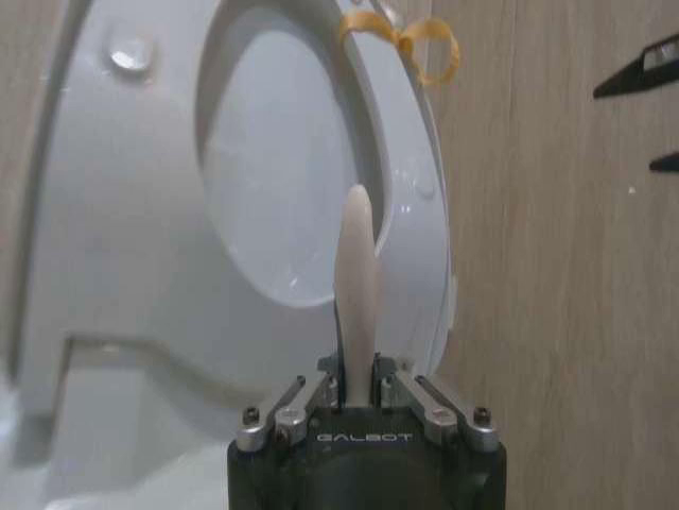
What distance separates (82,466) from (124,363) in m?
0.059

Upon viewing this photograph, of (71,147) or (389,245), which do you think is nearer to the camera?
(71,147)

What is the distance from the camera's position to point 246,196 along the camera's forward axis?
35.5cm

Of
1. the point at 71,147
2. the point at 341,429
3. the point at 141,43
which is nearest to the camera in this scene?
the point at 341,429

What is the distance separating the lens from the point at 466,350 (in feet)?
2.274

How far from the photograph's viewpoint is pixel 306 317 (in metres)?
0.315

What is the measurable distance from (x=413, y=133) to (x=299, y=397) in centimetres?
32.6

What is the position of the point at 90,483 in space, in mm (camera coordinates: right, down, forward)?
(-180, 122, 251)

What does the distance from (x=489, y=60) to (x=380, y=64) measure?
1.554 feet

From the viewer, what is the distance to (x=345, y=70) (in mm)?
427

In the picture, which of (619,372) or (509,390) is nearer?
(619,372)

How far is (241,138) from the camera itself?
36.2 cm

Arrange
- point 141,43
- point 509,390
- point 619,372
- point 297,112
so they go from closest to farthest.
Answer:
point 141,43 < point 297,112 < point 619,372 < point 509,390

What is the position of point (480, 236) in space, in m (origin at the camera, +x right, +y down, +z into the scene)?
(0.291, -0.037, 0.711)

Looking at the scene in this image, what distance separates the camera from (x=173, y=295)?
0.864ft

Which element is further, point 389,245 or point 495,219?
point 495,219

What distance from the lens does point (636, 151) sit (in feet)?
1.660

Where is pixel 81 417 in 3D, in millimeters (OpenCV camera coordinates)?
(-187, 85, 250)

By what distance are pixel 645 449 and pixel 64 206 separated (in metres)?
0.654

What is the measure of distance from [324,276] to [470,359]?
43.4 centimetres

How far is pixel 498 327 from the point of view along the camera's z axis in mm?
646

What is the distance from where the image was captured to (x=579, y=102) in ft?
1.922

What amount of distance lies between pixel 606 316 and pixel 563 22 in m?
0.414
